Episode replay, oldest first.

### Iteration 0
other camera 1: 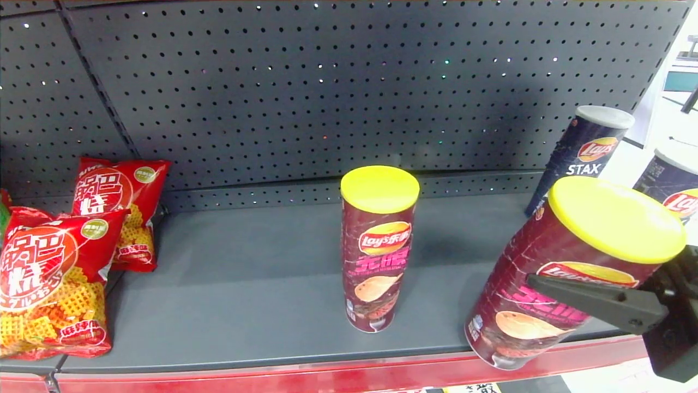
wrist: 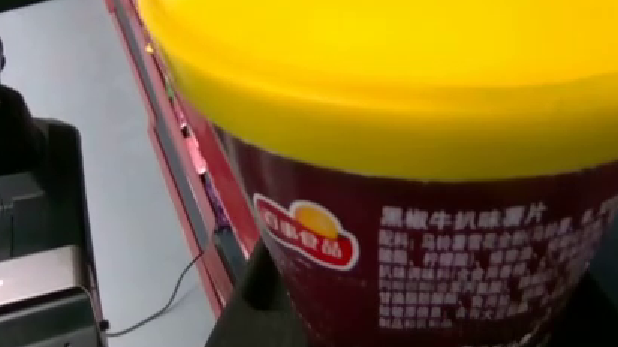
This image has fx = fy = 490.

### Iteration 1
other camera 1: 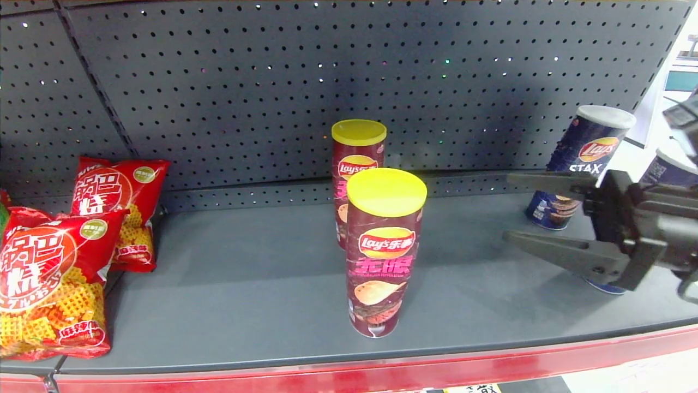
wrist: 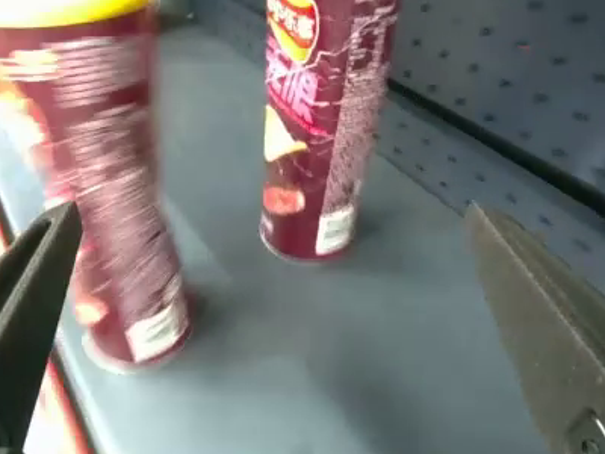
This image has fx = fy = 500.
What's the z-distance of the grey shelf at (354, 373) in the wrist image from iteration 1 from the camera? 0.290 m
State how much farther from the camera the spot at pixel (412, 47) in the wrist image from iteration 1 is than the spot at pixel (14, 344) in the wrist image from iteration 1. 0.313 m
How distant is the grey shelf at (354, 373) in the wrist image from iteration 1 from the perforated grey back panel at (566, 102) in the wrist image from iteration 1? 0.205 m
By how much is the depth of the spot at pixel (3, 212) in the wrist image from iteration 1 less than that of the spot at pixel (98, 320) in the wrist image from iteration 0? 0.111 m
